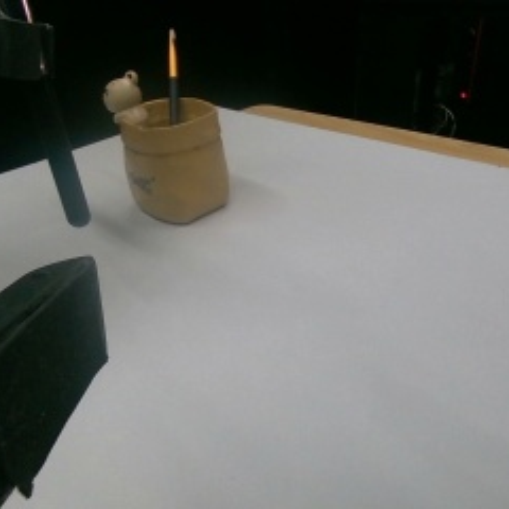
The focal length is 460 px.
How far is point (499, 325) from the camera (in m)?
0.235
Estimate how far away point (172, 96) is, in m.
0.360
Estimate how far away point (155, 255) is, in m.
0.319
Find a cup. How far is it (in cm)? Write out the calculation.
Location: (174, 162)
Edge pixels: (125, 170), (223, 152)
Apparent size = √((223 - 125)² + (170 - 152)²) = 100 px
Real size ≈ 7.6 cm
Distance = focal length · real size / apparent size = 460 · 7.6 / 100 = 35.0 cm
